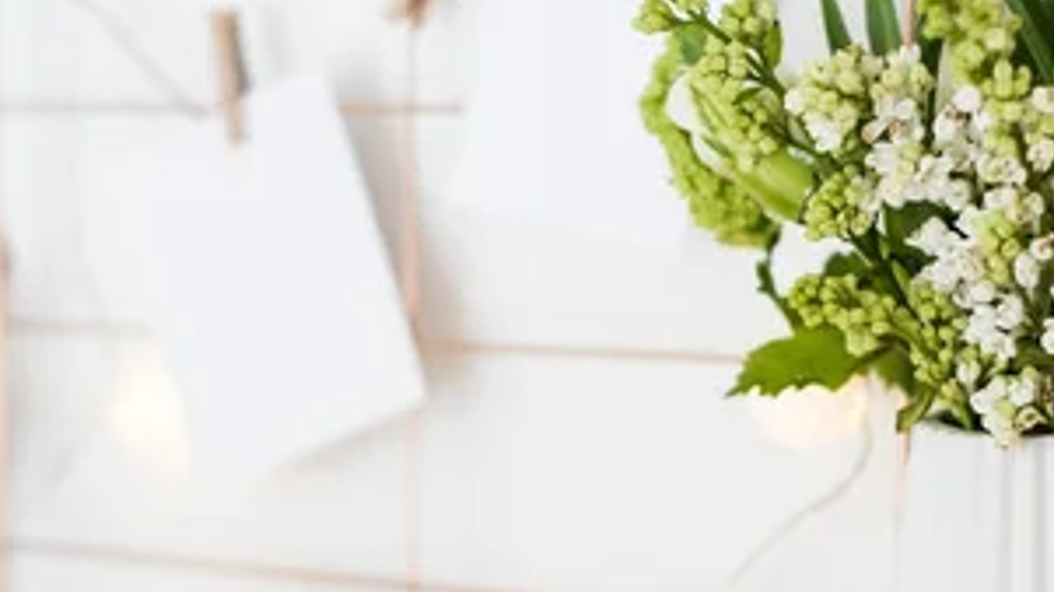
point (x=15, y=253) further than 100 inches from cam

nope

Can you tell if the blank white note card at (x=257, y=278) is more than 100 inches away from the camera?

nope

the depth at point (x=894, y=166)?

41.4 inches

Could you estimate how far point (x=873, y=348) is from the camera?

42.4 inches

Can you tell how far point (x=1052, y=380) is from the camera?

42.1 inches

dist the blank white note card at (x=257, y=278) to point (x=15, y=253)?

5.1 inches

